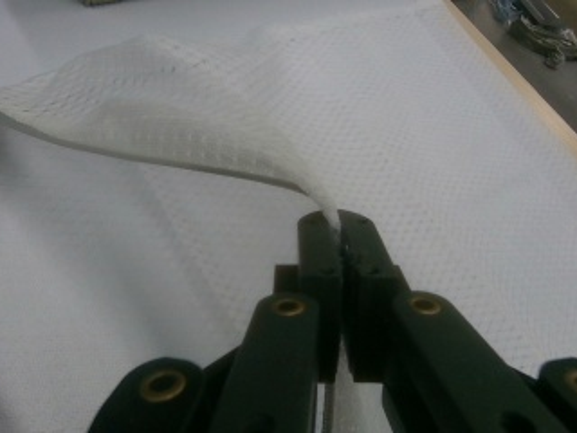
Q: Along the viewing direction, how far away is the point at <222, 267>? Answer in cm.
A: 21.1 cm.
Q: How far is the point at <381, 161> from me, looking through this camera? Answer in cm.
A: 27.8 cm.
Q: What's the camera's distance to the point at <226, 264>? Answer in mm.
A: 213 mm.
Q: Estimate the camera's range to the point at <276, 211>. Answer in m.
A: 0.235 m.
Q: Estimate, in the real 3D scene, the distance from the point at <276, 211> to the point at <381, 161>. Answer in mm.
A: 92 mm.
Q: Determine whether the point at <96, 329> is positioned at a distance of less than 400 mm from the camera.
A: Yes.
